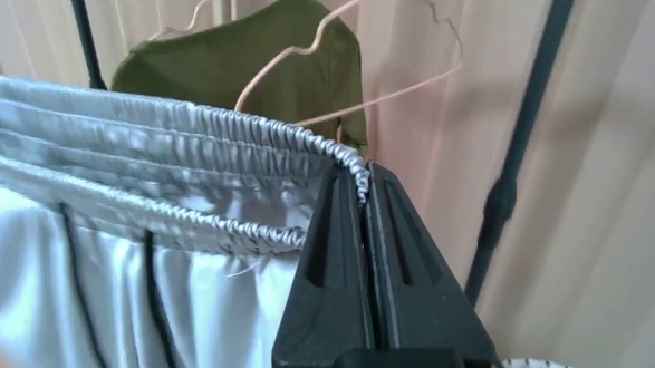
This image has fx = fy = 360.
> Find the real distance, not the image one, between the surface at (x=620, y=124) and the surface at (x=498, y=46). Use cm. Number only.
22.9
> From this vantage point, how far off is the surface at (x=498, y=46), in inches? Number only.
22.1
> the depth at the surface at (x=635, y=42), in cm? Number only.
50.5
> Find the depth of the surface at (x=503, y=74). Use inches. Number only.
22.7
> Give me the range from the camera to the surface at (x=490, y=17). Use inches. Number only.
21.5
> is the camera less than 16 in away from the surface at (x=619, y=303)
no
